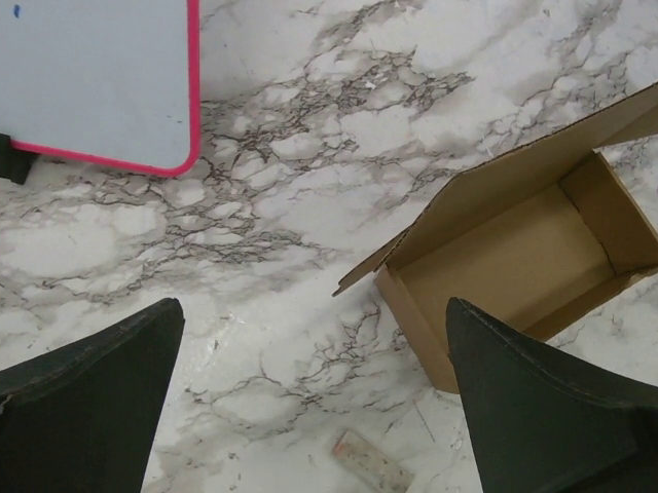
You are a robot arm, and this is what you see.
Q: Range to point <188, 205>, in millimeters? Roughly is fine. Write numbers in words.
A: three hundred thirty-seven millimetres
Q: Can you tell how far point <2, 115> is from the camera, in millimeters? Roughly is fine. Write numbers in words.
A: two hundred ninety-eight millimetres
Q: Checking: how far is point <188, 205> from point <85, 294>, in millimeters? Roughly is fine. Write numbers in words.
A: ninety-five millimetres
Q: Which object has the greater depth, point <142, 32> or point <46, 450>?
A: point <142, 32>
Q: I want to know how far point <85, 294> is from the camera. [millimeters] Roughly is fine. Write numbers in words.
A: three hundred sixteen millimetres
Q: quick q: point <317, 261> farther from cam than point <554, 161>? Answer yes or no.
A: yes
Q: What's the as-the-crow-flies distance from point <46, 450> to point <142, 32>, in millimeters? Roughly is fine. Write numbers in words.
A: two hundred forty-nine millimetres
